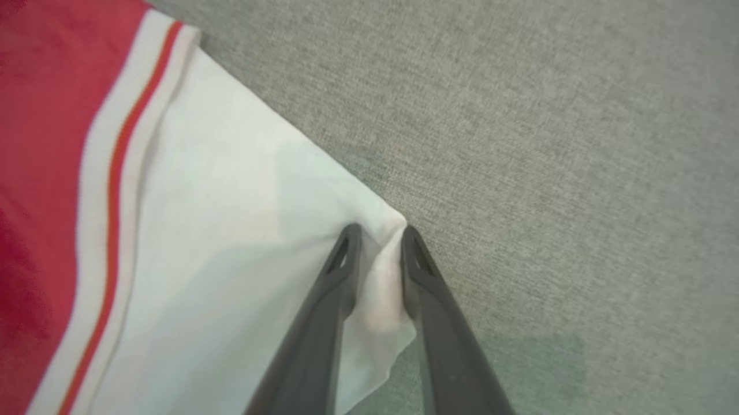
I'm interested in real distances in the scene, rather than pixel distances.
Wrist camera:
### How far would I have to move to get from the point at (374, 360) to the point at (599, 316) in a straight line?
~85 millimeters

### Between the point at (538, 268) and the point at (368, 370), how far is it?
~69 millimeters

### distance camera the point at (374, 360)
~94 millimeters

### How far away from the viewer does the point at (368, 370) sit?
~94 millimeters

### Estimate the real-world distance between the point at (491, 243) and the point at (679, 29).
~114 millimeters

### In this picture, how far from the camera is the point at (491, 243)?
~98 millimeters

